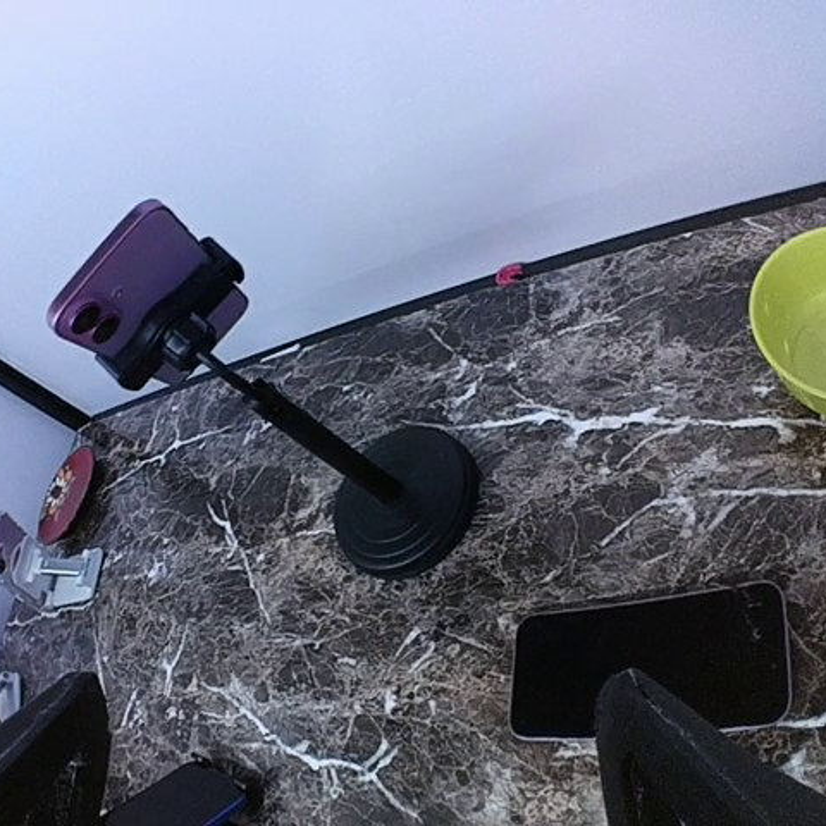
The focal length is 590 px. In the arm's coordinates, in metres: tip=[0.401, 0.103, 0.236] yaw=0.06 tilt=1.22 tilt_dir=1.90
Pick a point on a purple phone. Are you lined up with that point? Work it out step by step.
Purple phone: at (150, 253)
Where the gripper would land if it went straight down: (627, 757)
Gap right in the image: about -0.090 m
Gap up in the image: about 0.186 m
Image right, in the arm's axes = (cos(yaw), sin(yaw)) = (cos(0.06), sin(0.06)) = (0.998, 0.060)
Image up, in the arm's axes = (-sin(yaw), cos(yaw)) = (-0.060, 0.998)
Move = gap right * image right + gap up * image up = -0.090 * (0.998, 0.060) + 0.186 * (-0.060, 0.998) = (-0.101, 0.180) m
New position = tip + move = (0.401, 0.103) + (-0.101, 0.180) = (0.300, 0.283) m
Length of the move = sqrt((-0.101)^2 + 0.180^2) = 0.206 m
Lined up (within 0.02 m)? 0.206 >= 0.02, so no
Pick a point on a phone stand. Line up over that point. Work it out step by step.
Phone stand: at (406, 499)
Where the gripper would land if it went straight down: (627, 757)
Gap right in the image: about -0.107 m
Gap up in the image: about 0.184 m
Image right, in the arm's axes = (cos(yaw), sin(yaw)) = (cos(0.06), sin(0.06)) = (0.998, 0.060)
Image up, in the arm's axes = (-sin(yaw), cos(yaw)) = (-0.060, 0.998)
Move = gap right * image right + gap up * image up = -0.107 * (0.998, 0.060) + 0.184 * (-0.060, 0.998) = (-0.118, 0.177) m
New position = tip + move = (0.401, 0.103) + (-0.118, 0.177) = (0.283, 0.280) m
Length of the move = sqrt((-0.118)^2 + 0.177^2) = 0.213 m
Lined up already (within 0.02 m)? 0.213 >= 0.02, so no
